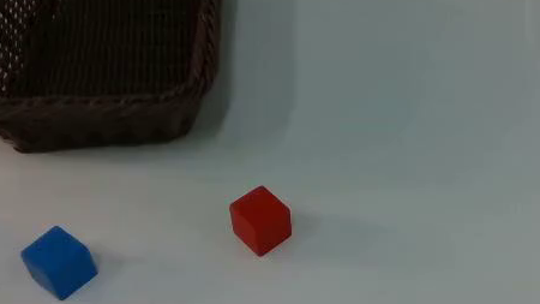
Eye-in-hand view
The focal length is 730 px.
Query: Grasp planning: width of the small blue cube at <59, 263>? Write numbers in words.
Result: Thirty-seven millimetres.
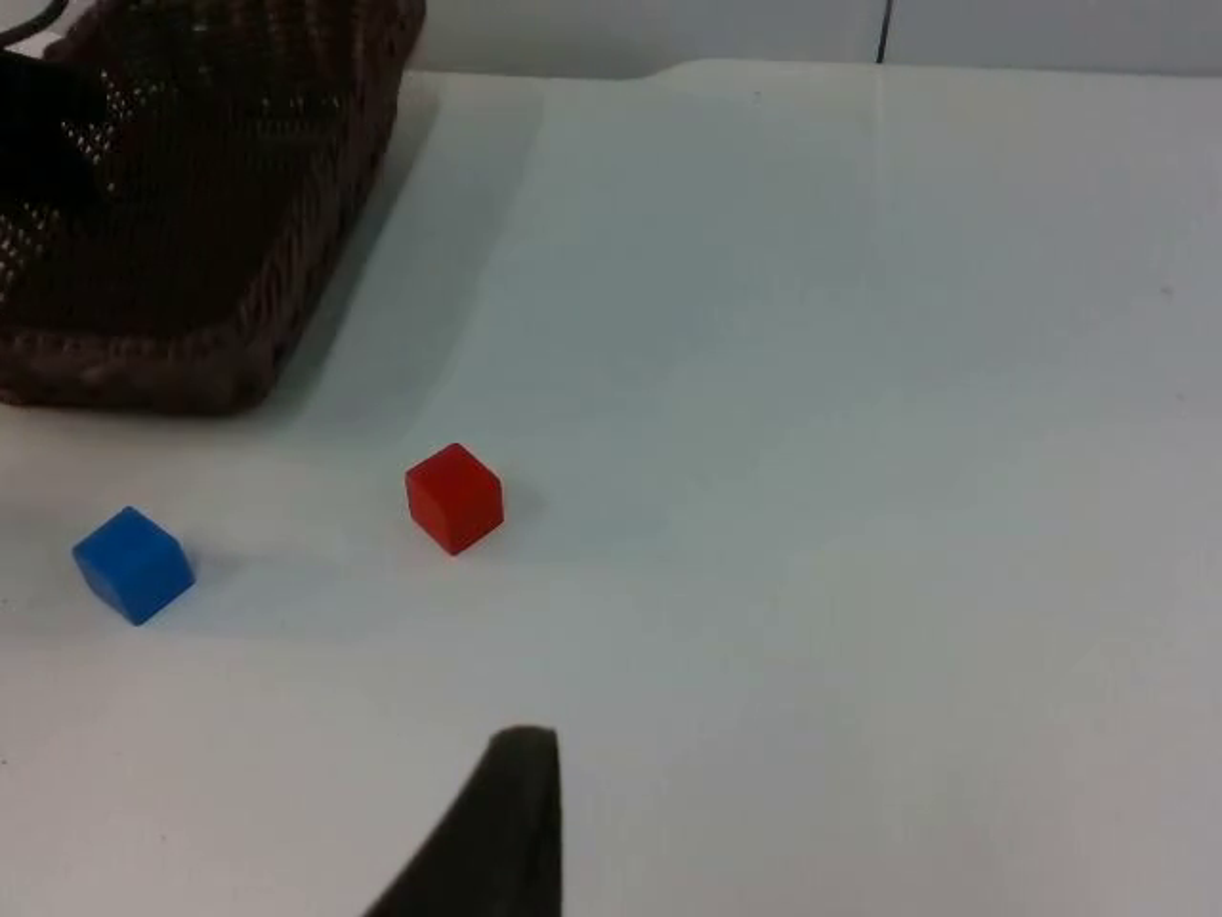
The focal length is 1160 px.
Query: Grasp planning: width of the small red cube at <453, 497>? Write numbers in words.
Result: Forty-three millimetres.
